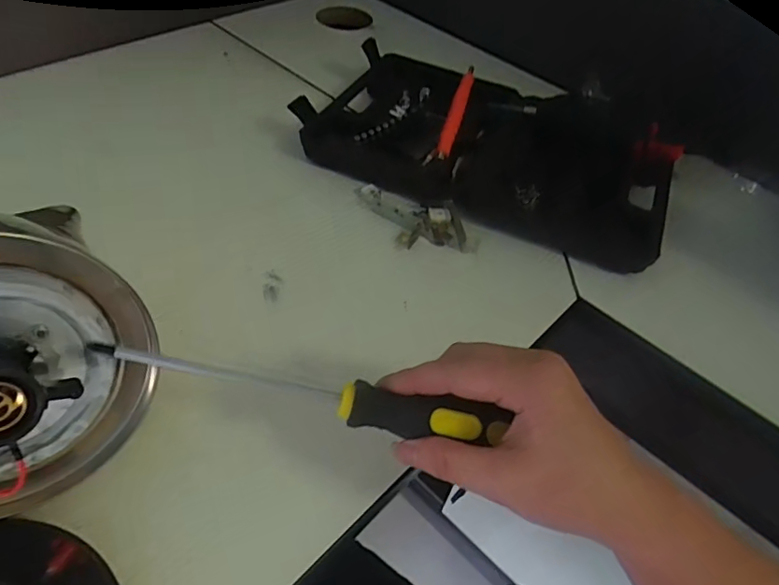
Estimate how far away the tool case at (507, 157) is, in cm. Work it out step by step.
Endpoints: (290, 102), (664, 234)
Real span ≈ 40.3 cm
Span in pixels = √((664 - 290)² + (234 - 102)²) = 397 px
Focal length ≈ 520 px
Distance from the camera = focal length · real span / span in pixels = 520 · 40.3 / 397 = 52.8 cm
